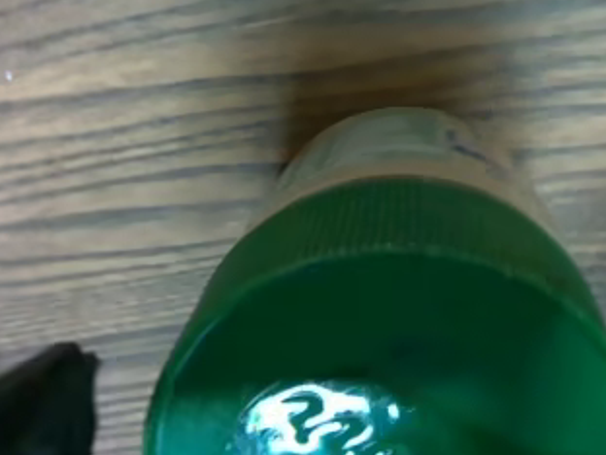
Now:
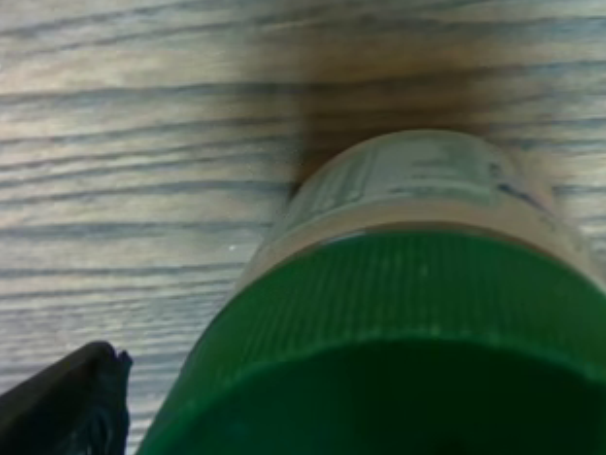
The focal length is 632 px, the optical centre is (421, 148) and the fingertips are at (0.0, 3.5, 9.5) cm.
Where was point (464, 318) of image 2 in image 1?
[411, 238]
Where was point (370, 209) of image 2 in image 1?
[341, 169]
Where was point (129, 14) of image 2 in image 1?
[124, 21]
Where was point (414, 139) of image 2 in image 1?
[385, 114]
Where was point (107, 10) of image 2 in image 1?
[105, 19]
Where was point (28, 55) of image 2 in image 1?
[37, 64]
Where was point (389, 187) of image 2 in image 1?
[359, 153]
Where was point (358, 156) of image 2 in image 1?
[335, 132]
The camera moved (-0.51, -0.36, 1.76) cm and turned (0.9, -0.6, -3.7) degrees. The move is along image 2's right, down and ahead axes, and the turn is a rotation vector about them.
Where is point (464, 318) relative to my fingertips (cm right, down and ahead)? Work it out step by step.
Match in image 1: (411, 238)
Lens distortion: small
Without the rotation = (411, 238) rotated by (-0.9, 0.6, 3.7) degrees = (411, 248)
Parallax in y = 248 − 318 = -70 px
Pixels from centre = 248 − 148 = 100 px
Depth = (focal length × move down − pixels from centre × move ahead) ÷ parallax = (632 × (-0.36) − 100 × 1.76) ÷ (-70) = (-227.52 − 176) ÷ (-70) = -403.52 ÷ (-70) = 5.8 cm
Right of the camera = (x − centre x) × depth ÷ focal length = (464 − 421) × 5.8 ÷ 632 = 0.4 cm
Down from the camera = (y − centre y) × depth ÷ focal length = (318 − 148) × 5.8 ÷ 632 = 1.6 cm
From the fingertips = (right, down, depth) − fingertips = (0.4, 1.6, 5.8) − (0.0, 3.5, 9.5) = (0.4, -1.9, -3.7) cm
Between the fingers? no
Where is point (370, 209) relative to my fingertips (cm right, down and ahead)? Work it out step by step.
Match in image 1: (341, 169)
Lens distortion: small
Without the rotation = (341, 169) rotated by (-0.9, 0.6, 3.7) degrees = (346, 174)
Parallax in y = 174 − 209 = -35 px
Pixels from centre = 174 − 148 = 26 px
Depth = (focal length × move down − pixels from centre × move ahead) ÷ parallax = (632 × (-0.36) − 26 × 1.76) ÷ (-35) = (-227.52 − 45.76) ÷ (-35) = -273.28 ÷ (-35) = 7.8 cm
Right of the camera = (x − centre x) × depth ÷ focal length = (370 − 421) × 7.8 ÷ 632 = -0.6 cm
Down from the camera = (y − centre y) × depth ÷ focal length = (209 − 148) × 7.8 ÷ 632 = 0.8 cm
From the fingertips = (right, down, depth) − fingertips = (-0.6, 0.8, 7.8) − (0.0, 3.5, 9.5) = (-0.6, -2.7, -1.7) cm
Between the fingers? no
